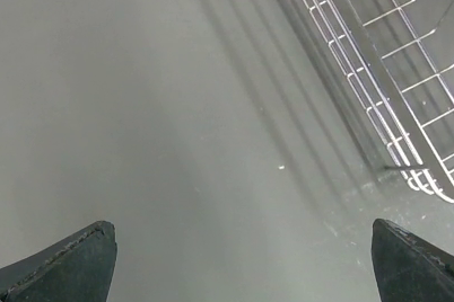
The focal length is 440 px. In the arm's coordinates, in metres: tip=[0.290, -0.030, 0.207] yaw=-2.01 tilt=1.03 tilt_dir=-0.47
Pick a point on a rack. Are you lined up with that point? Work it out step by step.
Rack: pixel (450, 9)
Where the gripper would land if it went straight down: (232, 239)
Offset right in the image ≈ 0.182 m
Offset up in the image ≈ 0.193 m
Image right, in the arm's axes = (cos(yaw), sin(yaw)) = (cos(-2.01), sin(-2.01)) = (-0.425, -0.905)
Image up, in the arm's axes = (-sin(yaw), cos(yaw)) = (0.905, -0.425)
Move = offset right · image right + offset up · image up = 0.182 · (-0.425, -0.905) + 0.193 · (0.905, -0.425) = (0.097, -0.247) m
New position = tip + move = (0.290, -0.030) + (0.097, -0.247) = (0.387, -0.277) m
Length of the move = √(0.097² + (-0.247)²) = 0.265 m
Lined up (within 0.02 m)? 0.265 ≥ 0.02, so no
